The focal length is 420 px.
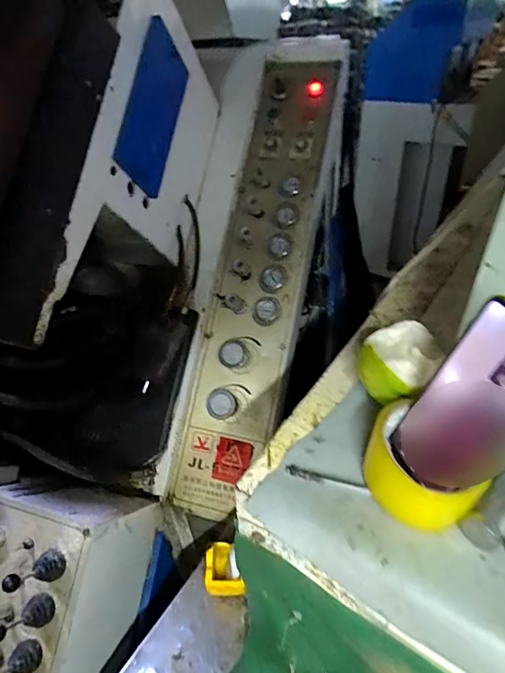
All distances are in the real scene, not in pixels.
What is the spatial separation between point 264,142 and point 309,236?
0.804 feet

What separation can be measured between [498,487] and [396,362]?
0.131 m

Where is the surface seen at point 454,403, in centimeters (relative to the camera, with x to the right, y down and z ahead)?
(15.3, 5.1, 32.0)

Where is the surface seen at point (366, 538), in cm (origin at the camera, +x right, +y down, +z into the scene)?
(9.0, 16.0, 33.5)

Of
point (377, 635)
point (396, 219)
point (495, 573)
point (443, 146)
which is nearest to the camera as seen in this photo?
point (495, 573)

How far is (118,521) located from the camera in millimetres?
653

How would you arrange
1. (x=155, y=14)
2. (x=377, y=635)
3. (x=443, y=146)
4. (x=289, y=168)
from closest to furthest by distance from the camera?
(x=377, y=635), (x=155, y=14), (x=289, y=168), (x=443, y=146)

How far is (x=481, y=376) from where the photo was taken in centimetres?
30.5

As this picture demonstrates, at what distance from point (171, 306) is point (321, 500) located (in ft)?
1.841

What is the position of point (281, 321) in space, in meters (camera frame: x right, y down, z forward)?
(0.057, -0.030, 0.843)

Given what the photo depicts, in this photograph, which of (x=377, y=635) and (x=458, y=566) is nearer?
(x=458, y=566)

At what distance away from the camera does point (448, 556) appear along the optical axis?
319 mm

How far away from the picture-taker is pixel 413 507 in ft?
1.068

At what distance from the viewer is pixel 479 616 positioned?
28.6 centimetres

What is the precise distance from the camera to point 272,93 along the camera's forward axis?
36.62 inches

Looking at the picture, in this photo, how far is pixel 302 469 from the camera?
0.389 metres

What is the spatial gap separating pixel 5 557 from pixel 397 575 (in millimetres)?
595

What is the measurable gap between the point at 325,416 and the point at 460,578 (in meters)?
0.178

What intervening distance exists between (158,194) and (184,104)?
16.4 cm

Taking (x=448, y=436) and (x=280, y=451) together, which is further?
(x=280, y=451)

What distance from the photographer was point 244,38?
3.344 ft

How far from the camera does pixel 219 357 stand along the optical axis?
33.15 inches

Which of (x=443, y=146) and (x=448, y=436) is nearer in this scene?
(x=448, y=436)
